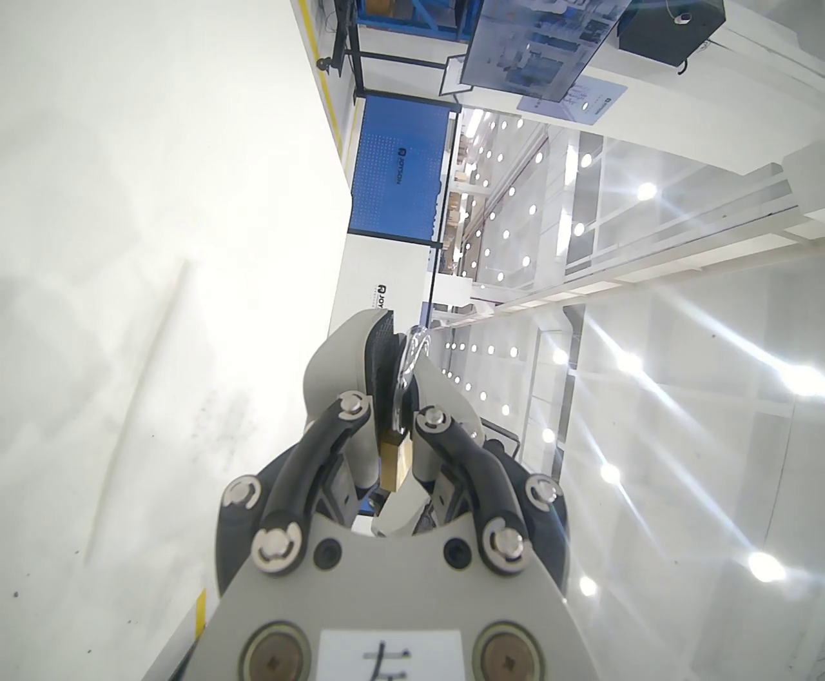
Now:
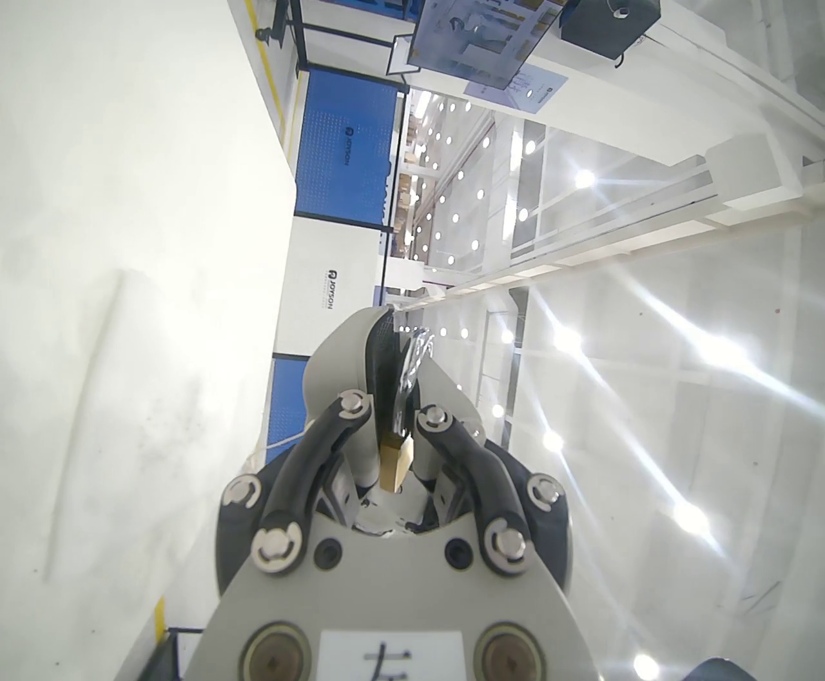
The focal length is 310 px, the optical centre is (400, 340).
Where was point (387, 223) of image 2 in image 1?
[436, 239]
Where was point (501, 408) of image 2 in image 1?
[551, 433]
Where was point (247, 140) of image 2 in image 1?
[308, 149]
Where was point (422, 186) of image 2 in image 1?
[472, 203]
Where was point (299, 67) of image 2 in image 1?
[356, 94]
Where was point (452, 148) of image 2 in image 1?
[503, 164]
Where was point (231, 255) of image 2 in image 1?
[289, 258]
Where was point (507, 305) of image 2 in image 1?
[561, 323]
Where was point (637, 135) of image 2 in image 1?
[705, 144]
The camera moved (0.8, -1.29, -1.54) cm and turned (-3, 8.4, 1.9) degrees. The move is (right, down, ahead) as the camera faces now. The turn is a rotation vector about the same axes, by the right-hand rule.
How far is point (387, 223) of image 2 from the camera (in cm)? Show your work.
In image 1: (436, 239)
Lens distortion: small
With the camera's turn undone = (436, 239) rotated by (3, -8.4, -1.9) degrees = (387, 221)
Parallax in y = 221 - 223 = -2 px, too small to triangulate
Depth by eye ≈ 316.9 cm
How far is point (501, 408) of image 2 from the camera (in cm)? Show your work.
In image 1: (551, 433)
Lens distortion: small
With the camera's turn undone = (551, 433) rotated by (3, -8.4, -1.9) degrees = (499, 407)
Parallax in x = 499 - 501 = -2 px, too small to triangulate
Depth by eye ≈ 825.9 cm
